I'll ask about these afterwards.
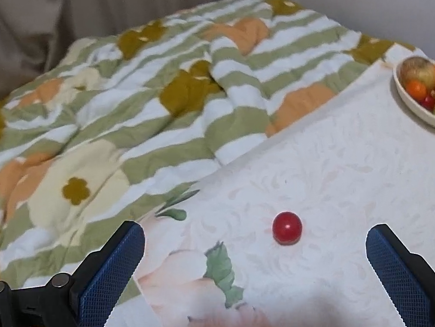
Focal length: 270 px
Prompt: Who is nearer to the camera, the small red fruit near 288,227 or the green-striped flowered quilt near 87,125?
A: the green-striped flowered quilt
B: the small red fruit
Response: B

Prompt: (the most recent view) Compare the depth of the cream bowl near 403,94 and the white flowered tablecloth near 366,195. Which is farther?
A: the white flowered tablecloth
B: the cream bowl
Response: B

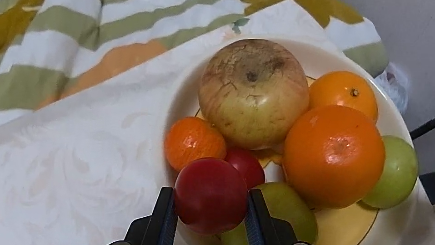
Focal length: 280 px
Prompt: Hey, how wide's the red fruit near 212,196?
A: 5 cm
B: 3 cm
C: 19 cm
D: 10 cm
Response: B

